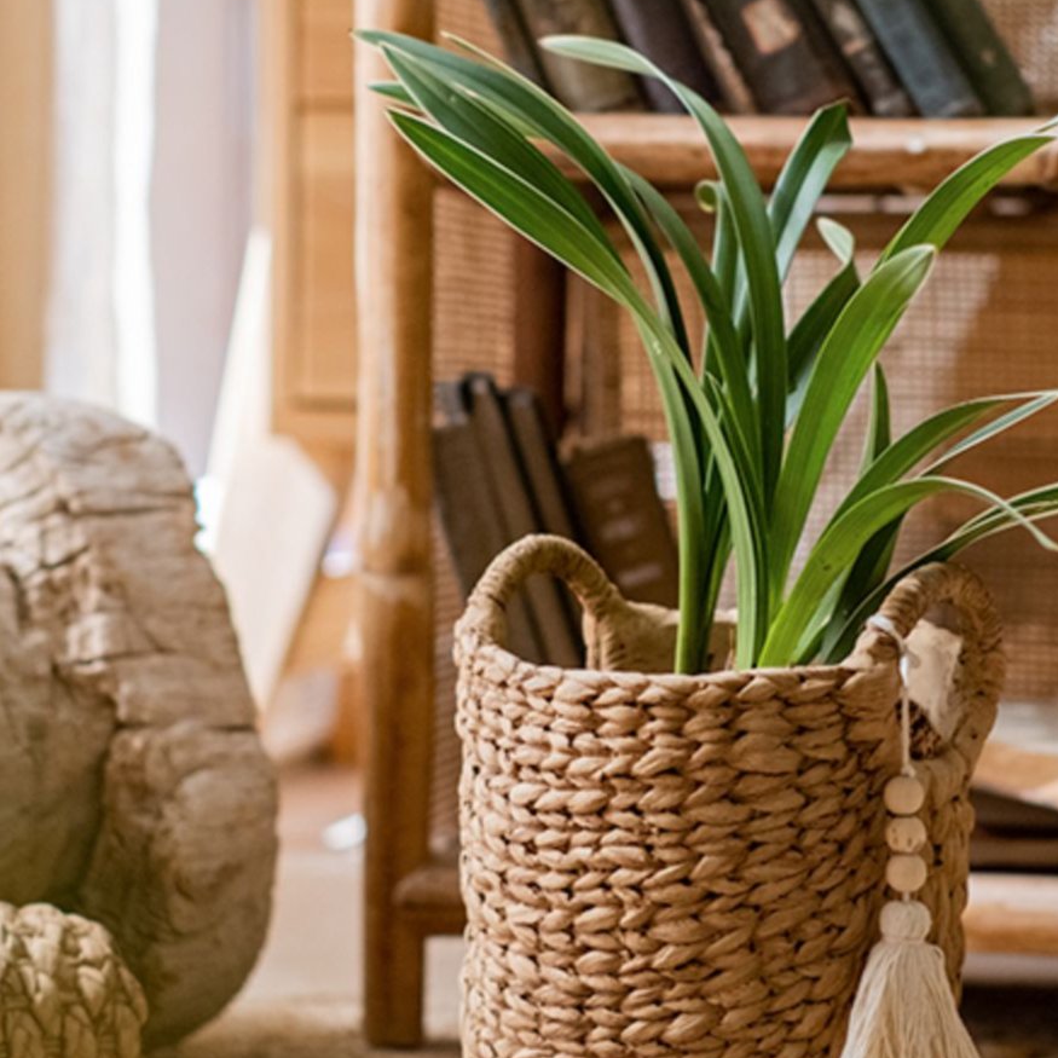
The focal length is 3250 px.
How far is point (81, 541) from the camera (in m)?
1.612
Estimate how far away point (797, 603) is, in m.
1.292
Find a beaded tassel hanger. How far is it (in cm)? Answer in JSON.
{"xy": [907, 999], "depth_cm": 124.3}
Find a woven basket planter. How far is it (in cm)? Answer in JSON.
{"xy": [687, 873], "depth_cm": 124.1}
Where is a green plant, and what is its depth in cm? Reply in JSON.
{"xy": [745, 344], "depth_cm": 134.2}
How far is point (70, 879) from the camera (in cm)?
162.9
